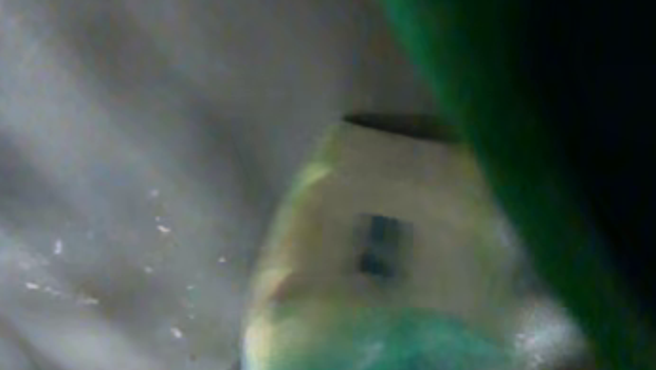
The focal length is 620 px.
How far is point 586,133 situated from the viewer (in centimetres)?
10.0

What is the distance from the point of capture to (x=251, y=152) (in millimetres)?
104

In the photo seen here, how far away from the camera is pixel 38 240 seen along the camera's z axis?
114 mm

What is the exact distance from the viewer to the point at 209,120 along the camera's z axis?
10.2cm

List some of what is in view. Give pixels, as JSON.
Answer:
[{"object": "pale yellow-green packet", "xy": [382, 317]}]

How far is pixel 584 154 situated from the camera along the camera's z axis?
0.332ft

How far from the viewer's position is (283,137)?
10.3 centimetres

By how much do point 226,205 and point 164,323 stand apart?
0.029 metres

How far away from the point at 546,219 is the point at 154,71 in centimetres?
7.0

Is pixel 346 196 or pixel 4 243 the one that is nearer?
pixel 346 196

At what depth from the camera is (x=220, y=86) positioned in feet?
0.326

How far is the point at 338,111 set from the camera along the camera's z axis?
0.100 metres

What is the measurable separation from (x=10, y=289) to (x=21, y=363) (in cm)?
1.8

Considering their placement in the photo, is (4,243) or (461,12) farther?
(4,243)

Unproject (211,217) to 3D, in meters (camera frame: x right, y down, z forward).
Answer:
(-0.020, 0.006, 0.110)

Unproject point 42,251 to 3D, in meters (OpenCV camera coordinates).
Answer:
(-0.052, 0.012, 0.115)

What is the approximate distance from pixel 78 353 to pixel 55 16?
2.62 inches
